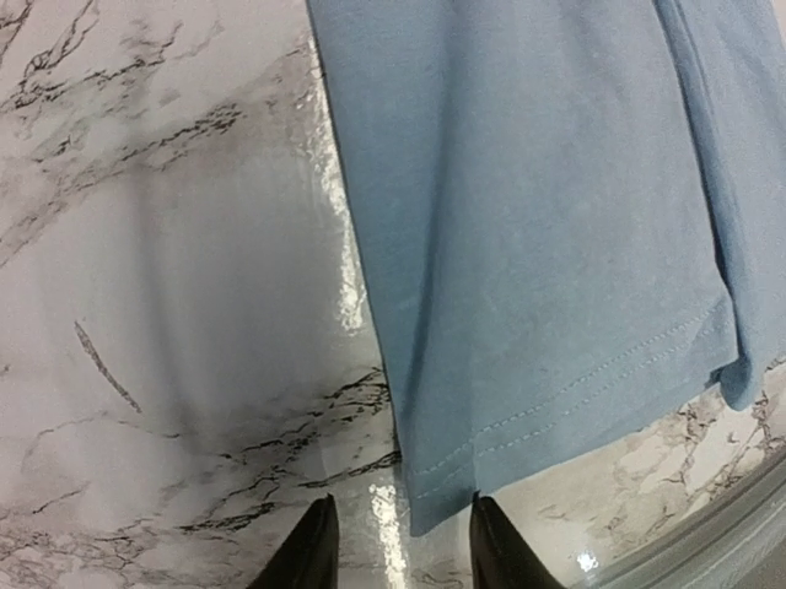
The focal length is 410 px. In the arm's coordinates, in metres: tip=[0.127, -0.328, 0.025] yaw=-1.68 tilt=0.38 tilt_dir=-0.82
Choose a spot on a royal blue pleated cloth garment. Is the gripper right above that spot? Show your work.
Royal blue pleated cloth garment: pixel (547, 174)
Spot straight below the gripper: (391, 487)
Offset right in the picture ≈ 0.045 m
Offset up in the picture ≈ 0.084 m
Picture right, in the arm's axes = (cos(yaw), sin(yaw)) = (cos(-1.68), sin(-1.68)) = (-0.109, -0.994)
Picture up, in the arm's axes = (-sin(yaw), cos(yaw)) = (0.994, -0.109)
Move = offset right * picture right + offset up * picture up = 0.045 * (-0.109, -0.994) + 0.084 * (0.994, -0.109) = (0.079, -0.054) m
New position = tip + move = (0.127, -0.328) + (0.079, -0.054) = (0.206, -0.382) m
Distance to move = sqrt(0.079^2 + (-0.054)^2) = 0.096 m
Lined up (within 0.02 m)? 0.096 >= 0.02, so no
